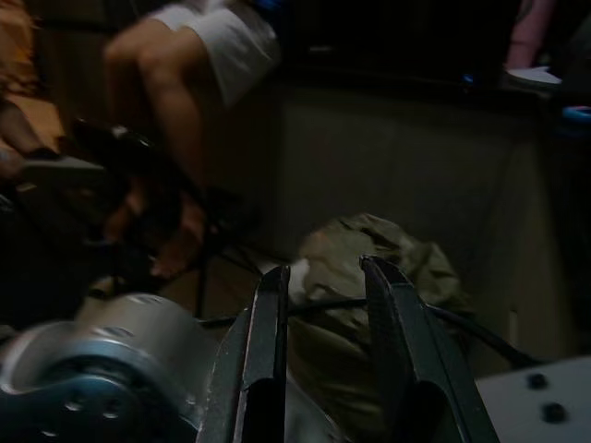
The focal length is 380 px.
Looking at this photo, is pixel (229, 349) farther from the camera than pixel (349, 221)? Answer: nope
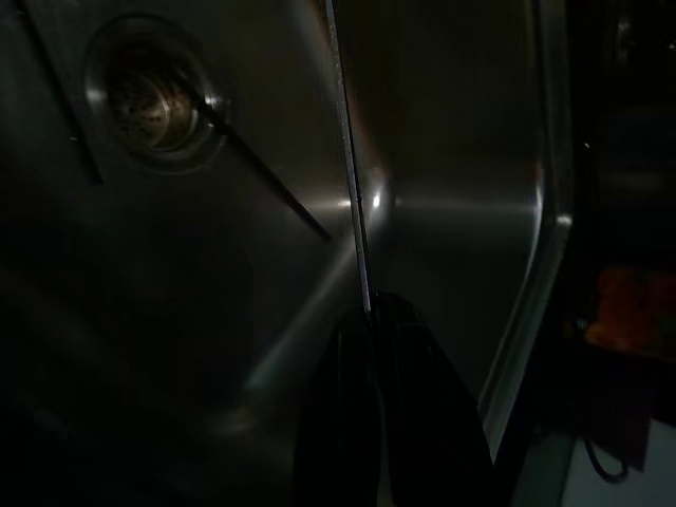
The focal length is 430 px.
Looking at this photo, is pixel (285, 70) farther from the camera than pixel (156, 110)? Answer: yep
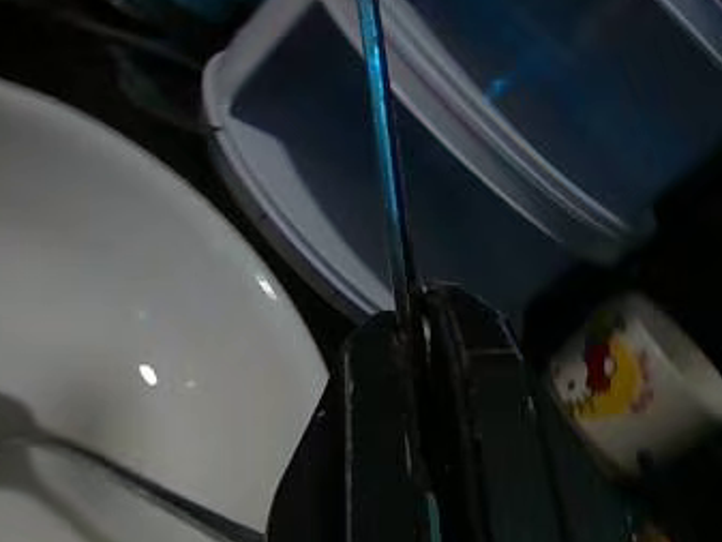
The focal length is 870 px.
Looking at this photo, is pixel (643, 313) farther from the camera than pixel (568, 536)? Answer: yep
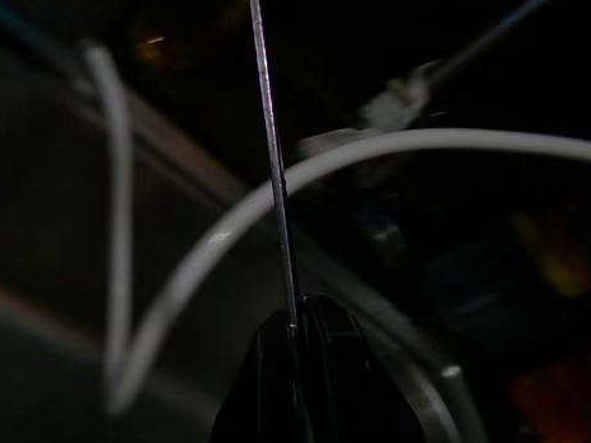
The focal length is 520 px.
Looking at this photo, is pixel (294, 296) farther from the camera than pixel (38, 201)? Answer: nope
